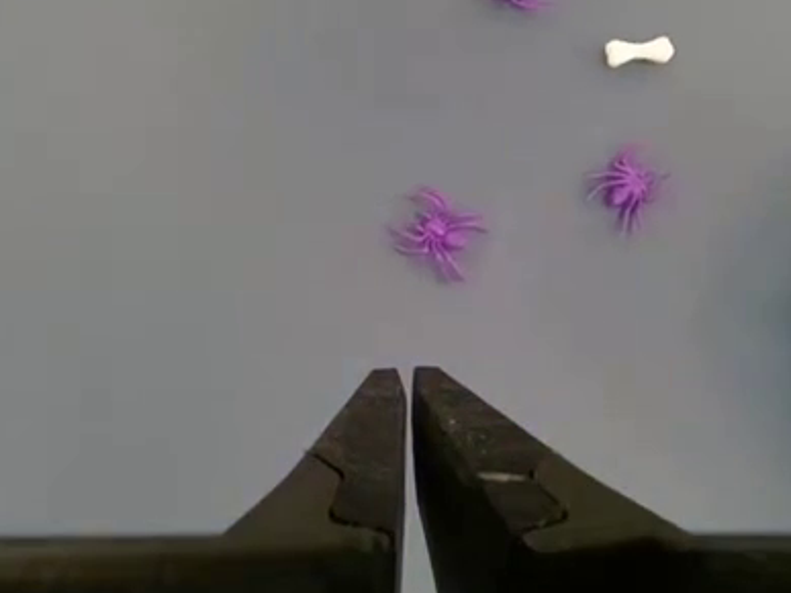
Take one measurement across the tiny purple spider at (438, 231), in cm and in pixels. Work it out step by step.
Physical size ≈ 2.0 cm
Edges: (423, 258), (452, 208)
Size in pixels = sqrt((452 - 423)^2 + (258 - 208)^2) = 58 px
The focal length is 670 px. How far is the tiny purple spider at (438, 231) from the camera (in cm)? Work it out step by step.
Distance from the camera = focal length * physical size / size in pixels = 670 * 2.0 / 58 = 23.1 cm
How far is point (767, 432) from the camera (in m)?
0.246
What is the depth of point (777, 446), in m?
0.246
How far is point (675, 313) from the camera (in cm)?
24.1
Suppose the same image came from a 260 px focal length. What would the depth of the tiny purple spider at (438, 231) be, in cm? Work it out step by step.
Distance from the camera = focal length * physical size / size in pixels = 260 * 2.0 / 58 = 9.0 cm
